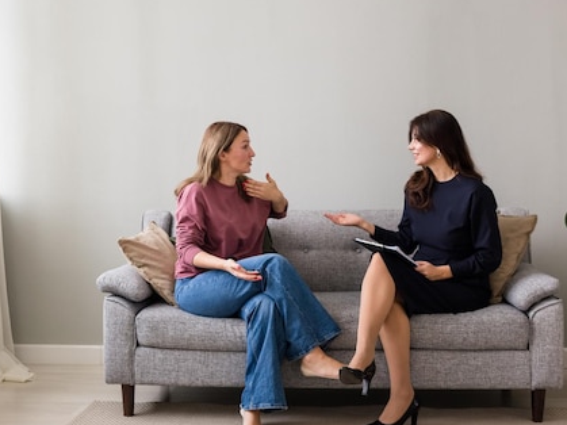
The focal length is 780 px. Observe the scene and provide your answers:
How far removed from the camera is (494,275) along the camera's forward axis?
316cm

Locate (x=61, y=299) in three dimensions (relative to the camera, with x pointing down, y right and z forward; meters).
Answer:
(0.45, -1.15, 4.02)

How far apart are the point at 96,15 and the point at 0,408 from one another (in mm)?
1950

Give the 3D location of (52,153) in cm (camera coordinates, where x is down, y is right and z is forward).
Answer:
(-30, -119, 398)

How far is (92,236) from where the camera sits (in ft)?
13.1

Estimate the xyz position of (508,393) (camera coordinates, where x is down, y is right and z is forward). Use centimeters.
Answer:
(77, 96, 332)

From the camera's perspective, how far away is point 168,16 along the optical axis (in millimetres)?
3889

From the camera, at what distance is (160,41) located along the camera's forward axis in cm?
390

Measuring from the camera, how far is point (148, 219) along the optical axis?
11.9ft

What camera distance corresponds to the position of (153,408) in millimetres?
3210

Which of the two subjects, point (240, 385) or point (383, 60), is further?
point (383, 60)

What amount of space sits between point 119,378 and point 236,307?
55 centimetres

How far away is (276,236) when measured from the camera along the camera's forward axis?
11.7 ft

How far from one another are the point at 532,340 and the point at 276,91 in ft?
5.67

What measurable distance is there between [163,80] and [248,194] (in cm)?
102

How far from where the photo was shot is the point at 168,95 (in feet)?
12.9

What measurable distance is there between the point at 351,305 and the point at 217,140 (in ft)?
2.81

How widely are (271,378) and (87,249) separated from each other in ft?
5.20

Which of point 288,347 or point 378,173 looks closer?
point 288,347

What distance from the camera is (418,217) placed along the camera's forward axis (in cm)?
320

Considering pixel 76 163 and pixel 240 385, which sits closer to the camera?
pixel 240 385
